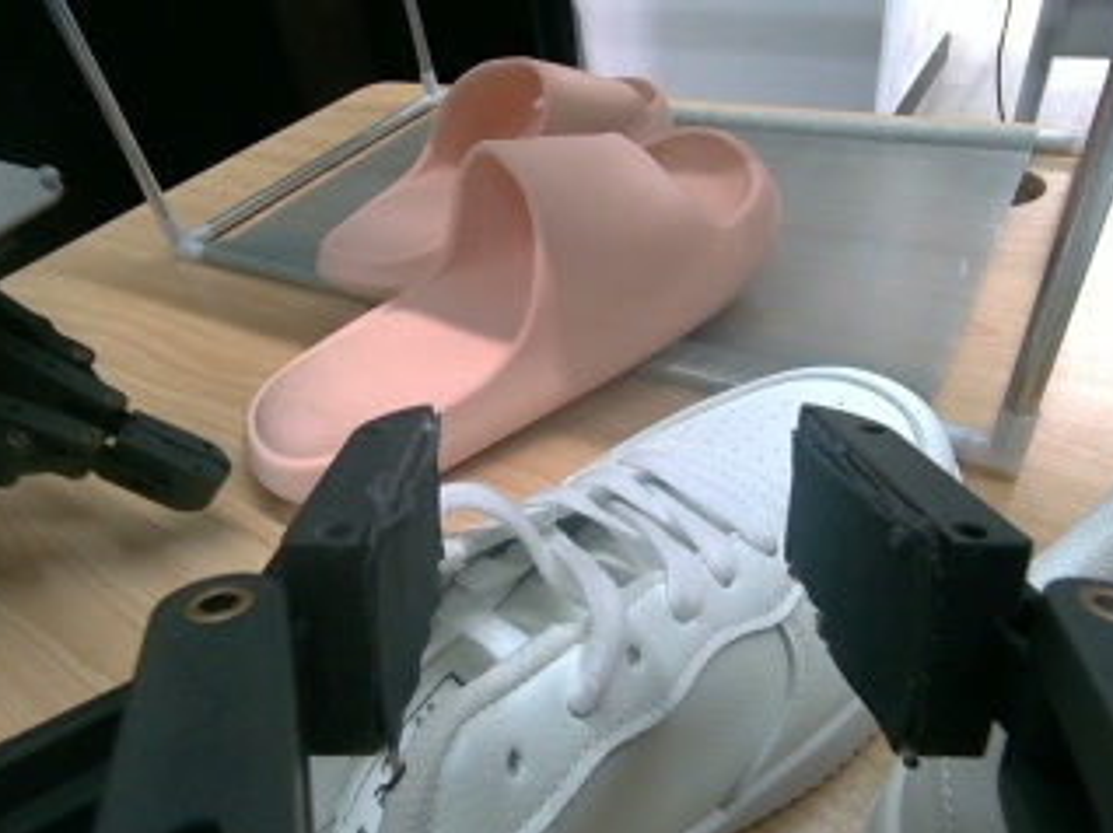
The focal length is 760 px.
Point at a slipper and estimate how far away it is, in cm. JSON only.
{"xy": [610, 236], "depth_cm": 28.6}
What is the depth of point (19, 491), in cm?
33.6
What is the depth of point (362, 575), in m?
0.071
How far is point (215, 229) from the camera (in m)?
0.503
